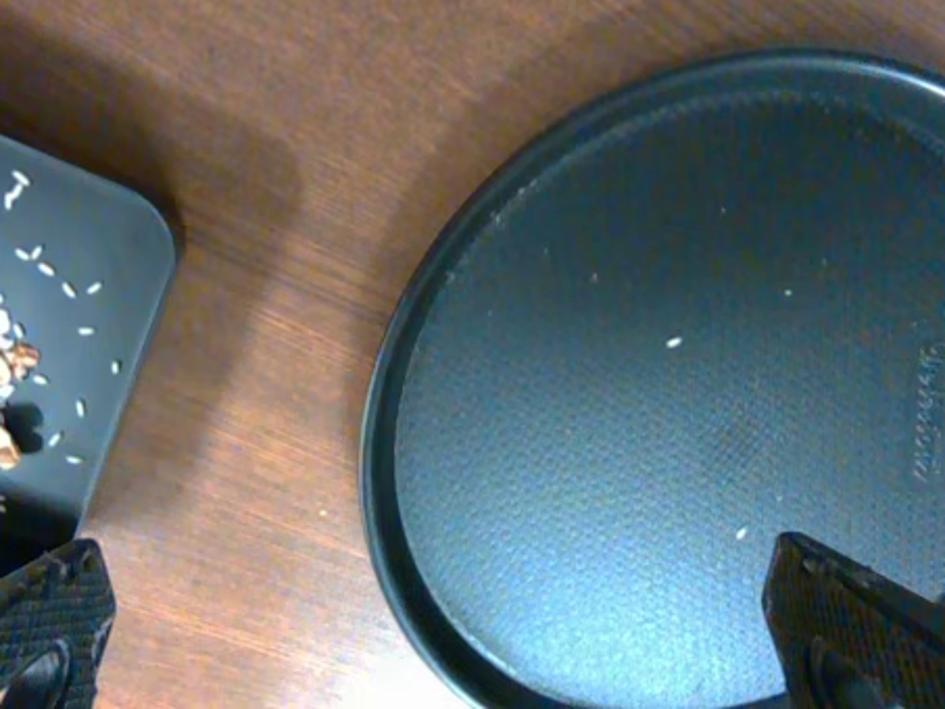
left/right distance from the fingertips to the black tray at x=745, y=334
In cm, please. Right 14.3 cm.
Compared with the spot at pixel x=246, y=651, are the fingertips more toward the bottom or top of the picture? Top.
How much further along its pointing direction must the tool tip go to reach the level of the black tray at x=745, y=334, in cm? 21.8 cm.
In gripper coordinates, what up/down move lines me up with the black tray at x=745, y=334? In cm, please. Down 6.9 cm.
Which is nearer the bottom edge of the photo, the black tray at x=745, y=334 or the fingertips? The fingertips.
